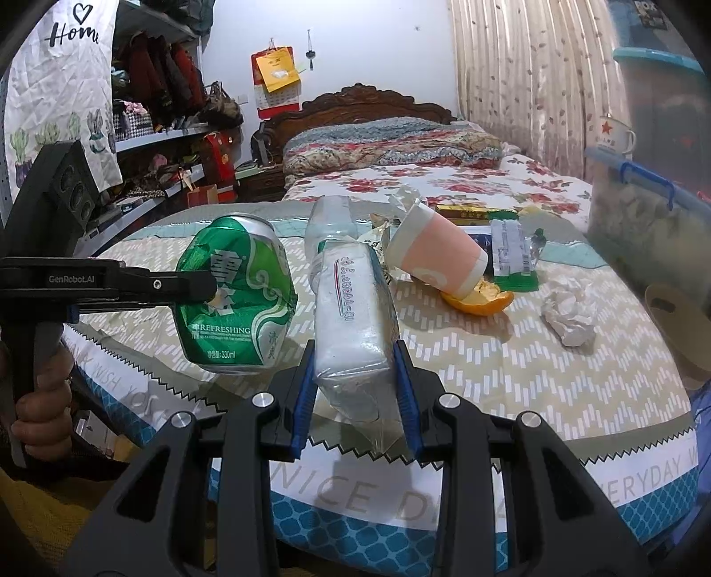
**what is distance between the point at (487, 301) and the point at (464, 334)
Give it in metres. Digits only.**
0.035

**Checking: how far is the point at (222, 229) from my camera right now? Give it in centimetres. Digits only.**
15.9

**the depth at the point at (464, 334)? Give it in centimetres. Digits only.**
22.0

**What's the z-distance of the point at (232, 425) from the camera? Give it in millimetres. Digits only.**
64

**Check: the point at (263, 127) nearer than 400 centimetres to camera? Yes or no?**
Yes

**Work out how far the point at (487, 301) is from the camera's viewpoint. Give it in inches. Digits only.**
8.3

